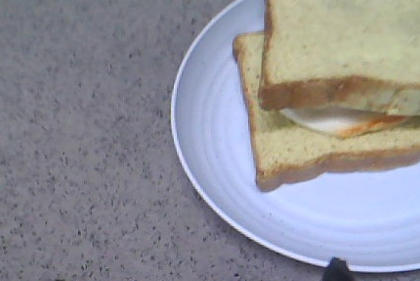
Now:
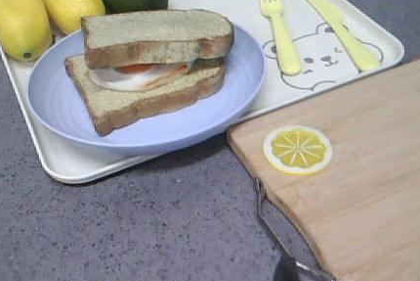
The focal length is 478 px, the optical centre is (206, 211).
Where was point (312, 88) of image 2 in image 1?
out of view
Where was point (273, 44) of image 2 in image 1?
out of view
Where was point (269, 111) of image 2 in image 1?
out of view
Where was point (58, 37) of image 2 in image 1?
out of view
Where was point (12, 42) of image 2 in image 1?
out of view
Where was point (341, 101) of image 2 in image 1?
out of view
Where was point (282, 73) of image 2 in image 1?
out of view
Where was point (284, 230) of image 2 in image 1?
out of view
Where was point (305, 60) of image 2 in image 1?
out of view
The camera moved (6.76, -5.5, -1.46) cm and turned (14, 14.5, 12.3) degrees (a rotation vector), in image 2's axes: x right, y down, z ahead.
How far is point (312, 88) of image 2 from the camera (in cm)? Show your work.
In image 1: out of view, so can't triangulate
Depth by eye ≈ 47.9 cm
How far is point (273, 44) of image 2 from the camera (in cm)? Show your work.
In image 1: out of view, so can't triangulate
Depth by eye ≈ 52.6 cm
